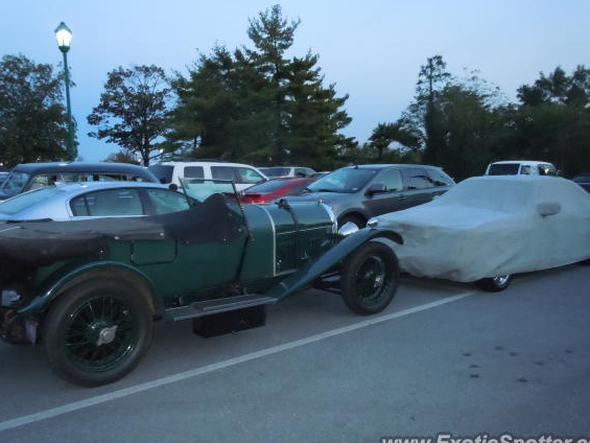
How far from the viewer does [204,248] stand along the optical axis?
15.6 ft

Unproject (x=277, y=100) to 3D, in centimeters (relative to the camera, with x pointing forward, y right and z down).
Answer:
(3551, -120, -814)

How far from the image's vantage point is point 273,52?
119ft

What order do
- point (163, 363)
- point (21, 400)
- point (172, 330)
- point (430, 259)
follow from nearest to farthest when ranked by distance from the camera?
point (21, 400) → point (163, 363) → point (172, 330) → point (430, 259)

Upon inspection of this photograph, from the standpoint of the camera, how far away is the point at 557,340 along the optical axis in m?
4.94

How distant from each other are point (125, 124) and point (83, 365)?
48.4 metres

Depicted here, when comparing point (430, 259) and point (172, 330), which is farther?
point (430, 259)

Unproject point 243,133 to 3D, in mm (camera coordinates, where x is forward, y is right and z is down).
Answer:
(34305, -3334, -5752)

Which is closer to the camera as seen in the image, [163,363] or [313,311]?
[163,363]

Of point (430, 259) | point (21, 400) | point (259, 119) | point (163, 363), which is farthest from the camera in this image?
point (259, 119)

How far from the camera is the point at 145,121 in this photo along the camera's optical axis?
48.6 metres

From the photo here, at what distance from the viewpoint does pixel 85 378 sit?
12.6 feet

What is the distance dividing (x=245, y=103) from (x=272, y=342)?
101 feet

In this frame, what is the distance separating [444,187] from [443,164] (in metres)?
32.2

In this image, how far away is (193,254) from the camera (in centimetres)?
469

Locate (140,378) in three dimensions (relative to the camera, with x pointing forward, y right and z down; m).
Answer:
(4.15, -1.22, 1.24)

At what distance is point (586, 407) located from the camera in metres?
3.54

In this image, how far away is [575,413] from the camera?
347cm

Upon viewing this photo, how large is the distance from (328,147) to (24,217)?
108 ft

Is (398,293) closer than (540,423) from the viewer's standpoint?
No

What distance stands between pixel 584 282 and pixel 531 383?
407 centimetres

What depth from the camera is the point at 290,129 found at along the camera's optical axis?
35878 mm

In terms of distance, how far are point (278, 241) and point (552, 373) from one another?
2770 millimetres
